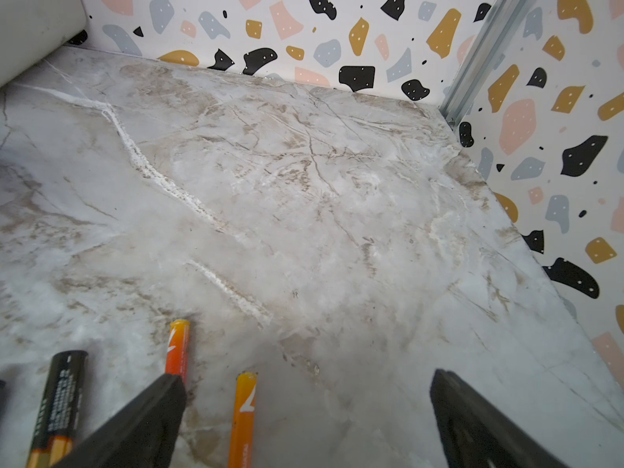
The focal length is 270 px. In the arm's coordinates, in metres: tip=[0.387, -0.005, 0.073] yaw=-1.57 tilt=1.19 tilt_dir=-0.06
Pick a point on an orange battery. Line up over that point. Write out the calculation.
Orange battery: pixel (243, 417)
Where the gripper would land: (292, 417)
Error right in the picture ≈ -0.025 m
Error up in the picture ≈ -0.003 m
Picture right, in the arm's axes = (cos(yaw), sin(yaw)) = (cos(-1.57), sin(-1.57)) = (0.001, -1.000)
Picture up, in the arm's axes = (-sin(yaw), cos(yaw)) = (1.000, 0.001)
Move = error right × picture right + error up × picture up = -0.025 × (0.001, -1.000) + (-0.003) × (1.000, 0.001) = (-0.003, 0.025) m
Goal = tip + move = (0.387, -0.005) + (-0.003, 0.025) = (0.384, 0.020) m
Length of the move = √((-0.003)² + 0.025²) = 0.025 m
Lined up before moving (within 0.02 m)? 0.025 ≥ 0.02, so no
